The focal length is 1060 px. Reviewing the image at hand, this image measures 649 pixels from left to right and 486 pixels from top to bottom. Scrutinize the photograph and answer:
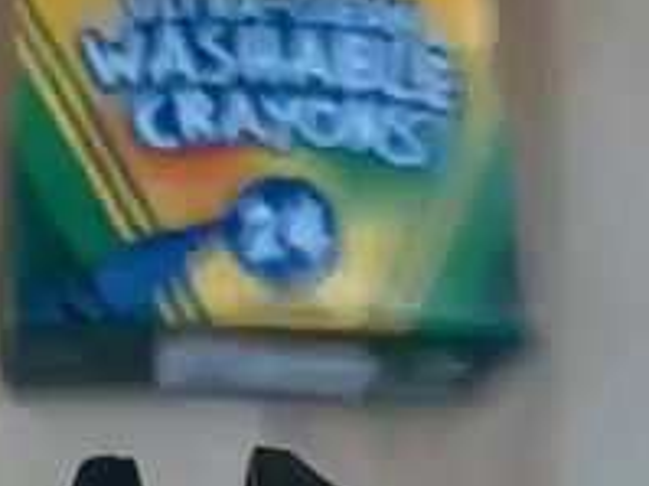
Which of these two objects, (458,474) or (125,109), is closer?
(125,109)

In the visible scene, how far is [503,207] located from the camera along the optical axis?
0.163 metres

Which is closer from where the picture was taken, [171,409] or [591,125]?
[171,409]

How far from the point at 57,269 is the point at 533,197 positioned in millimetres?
91

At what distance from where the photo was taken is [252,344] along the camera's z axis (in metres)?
0.148

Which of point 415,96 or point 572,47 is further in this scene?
point 572,47

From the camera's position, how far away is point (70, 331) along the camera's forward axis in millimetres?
140

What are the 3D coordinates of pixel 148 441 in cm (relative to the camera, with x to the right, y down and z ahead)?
(-2.7, 3.0, 15.9)

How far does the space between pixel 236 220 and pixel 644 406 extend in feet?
0.259

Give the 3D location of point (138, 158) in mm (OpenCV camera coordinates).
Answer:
(-26, -12, 148)

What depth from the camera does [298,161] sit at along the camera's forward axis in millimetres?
154

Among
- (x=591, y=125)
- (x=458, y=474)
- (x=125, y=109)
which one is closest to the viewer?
(x=125, y=109)

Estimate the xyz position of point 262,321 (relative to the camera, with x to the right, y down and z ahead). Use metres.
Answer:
(-0.009, 0.011, 0.144)

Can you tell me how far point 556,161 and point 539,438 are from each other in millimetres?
51

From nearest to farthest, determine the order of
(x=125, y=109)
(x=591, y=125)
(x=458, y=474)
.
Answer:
1. (x=125, y=109)
2. (x=458, y=474)
3. (x=591, y=125)

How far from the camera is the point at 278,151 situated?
0.154 m

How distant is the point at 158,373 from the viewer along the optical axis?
15.5 cm

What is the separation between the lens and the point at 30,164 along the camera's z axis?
0.473 ft

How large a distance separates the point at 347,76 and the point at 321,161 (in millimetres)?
15

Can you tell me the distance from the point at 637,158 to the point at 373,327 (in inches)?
3.12

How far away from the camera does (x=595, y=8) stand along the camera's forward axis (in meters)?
0.219

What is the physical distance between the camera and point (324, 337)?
0.490 feet

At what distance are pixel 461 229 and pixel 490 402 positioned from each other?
34 millimetres
